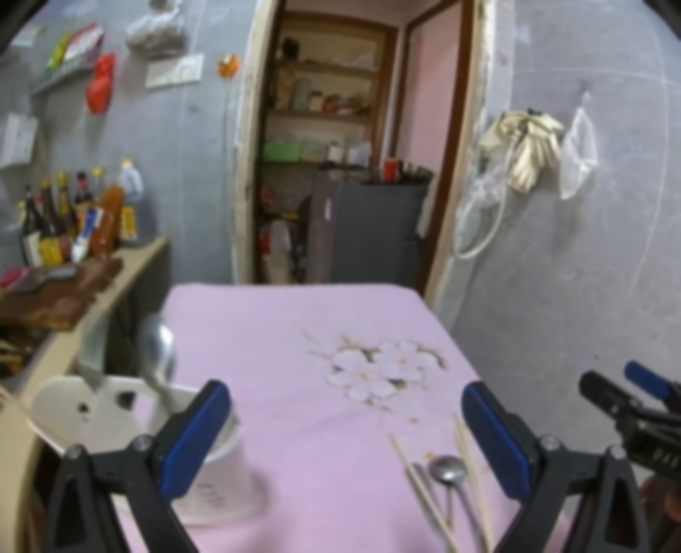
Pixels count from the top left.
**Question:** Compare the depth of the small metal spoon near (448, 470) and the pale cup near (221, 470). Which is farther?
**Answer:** the small metal spoon

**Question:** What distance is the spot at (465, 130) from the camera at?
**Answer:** 32.2 inches

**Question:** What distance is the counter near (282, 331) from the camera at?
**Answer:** 16.9 inches

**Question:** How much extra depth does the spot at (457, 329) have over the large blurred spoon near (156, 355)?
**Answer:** 36.7 inches

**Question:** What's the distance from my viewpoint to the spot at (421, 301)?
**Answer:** 21.8 inches

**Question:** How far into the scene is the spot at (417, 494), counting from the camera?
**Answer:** 8.3 inches

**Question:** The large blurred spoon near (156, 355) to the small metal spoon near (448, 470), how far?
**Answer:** 11.6 inches

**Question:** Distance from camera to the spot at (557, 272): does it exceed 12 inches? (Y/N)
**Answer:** Y

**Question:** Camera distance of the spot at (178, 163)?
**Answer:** 26.2 inches

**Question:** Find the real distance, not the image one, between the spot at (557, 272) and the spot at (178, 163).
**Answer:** 43.4 inches

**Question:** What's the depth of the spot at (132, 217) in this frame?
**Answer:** 23.7 inches

